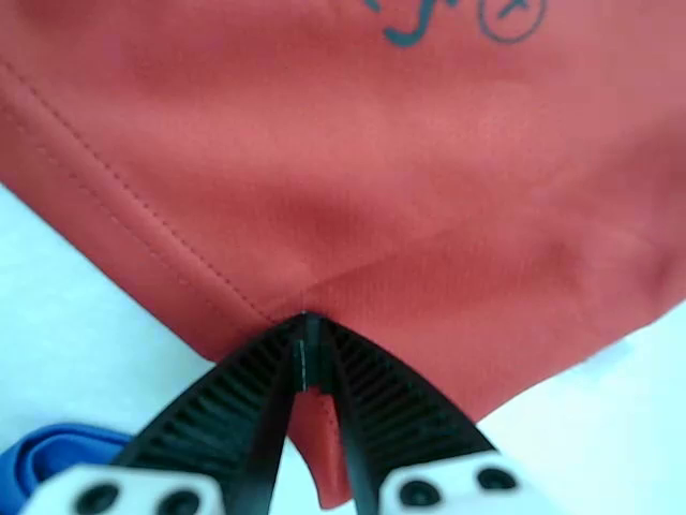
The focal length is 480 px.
From where the picture was taken, the surface at [547, 406] is about 16.5 cm away.
From the lens, the surface at [515, 185] is about 13.6 cm away.
Looking through the camera, the red shirt at [407, 182] is about 12.8 cm away.
The z-distance from the camera to the surface at [209, 318] is 12.9 cm.
Seen from the camera, of the surface at [294, 383] and the surface at [482, 394] the further one is the surface at [482, 394].
A straight line from the surface at [294, 383] to the surface at [482, 394] would be 6.5 cm long.
The surface at [407, 307] is at a depth of 14.0 cm.
